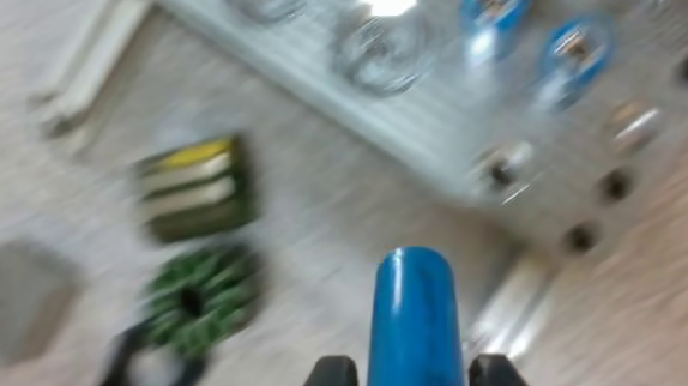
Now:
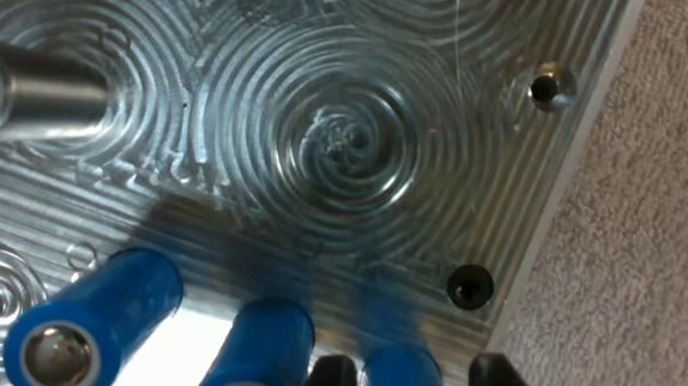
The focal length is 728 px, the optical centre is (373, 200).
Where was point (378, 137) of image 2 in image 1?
out of view
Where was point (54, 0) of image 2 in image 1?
out of view
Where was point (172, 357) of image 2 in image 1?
[489, 86]
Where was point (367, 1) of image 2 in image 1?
out of view
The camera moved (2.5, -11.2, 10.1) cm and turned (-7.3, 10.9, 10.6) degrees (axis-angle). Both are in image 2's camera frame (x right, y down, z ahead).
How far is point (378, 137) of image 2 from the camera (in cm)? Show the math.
Match in image 1: out of view, so can't triangulate
Estimated depth ~ 15.8 cm
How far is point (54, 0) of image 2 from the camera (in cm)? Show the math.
Match in image 1: out of view, so can't triangulate
Estimated depth ~ 14.9 cm
